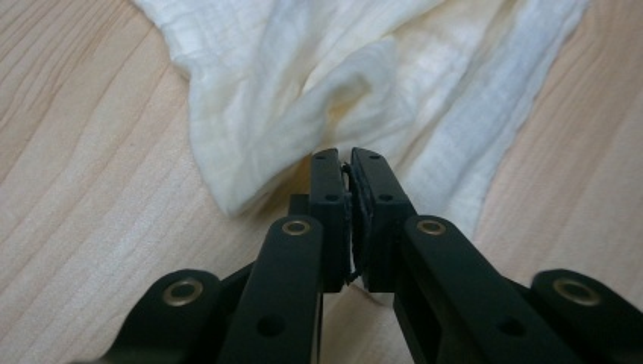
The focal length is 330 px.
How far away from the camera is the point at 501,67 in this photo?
0.130 meters

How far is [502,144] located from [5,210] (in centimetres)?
17.5

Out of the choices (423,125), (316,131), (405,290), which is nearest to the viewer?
(405,290)

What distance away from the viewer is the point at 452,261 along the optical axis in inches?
2.50

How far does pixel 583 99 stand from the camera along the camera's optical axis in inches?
5.03

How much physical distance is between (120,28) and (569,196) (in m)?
0.182

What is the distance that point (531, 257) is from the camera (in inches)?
4.38

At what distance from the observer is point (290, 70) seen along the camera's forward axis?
0.409ft

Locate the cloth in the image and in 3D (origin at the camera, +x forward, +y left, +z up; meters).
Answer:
(319, 91), at (0.099, 0.001, 0.027)

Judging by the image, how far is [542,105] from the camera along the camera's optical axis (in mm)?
127

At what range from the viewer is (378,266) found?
8.3 cm

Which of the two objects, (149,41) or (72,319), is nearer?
(72,319)

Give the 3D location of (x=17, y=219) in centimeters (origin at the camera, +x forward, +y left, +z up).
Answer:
(10.9, 10.2, -1.2)

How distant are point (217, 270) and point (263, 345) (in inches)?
2.55

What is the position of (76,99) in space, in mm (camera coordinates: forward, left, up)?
(121, 91, 31)

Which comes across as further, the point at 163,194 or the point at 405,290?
the point at 163,194

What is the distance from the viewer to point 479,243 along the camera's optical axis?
0.112 metres

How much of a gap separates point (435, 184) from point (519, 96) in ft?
0.167
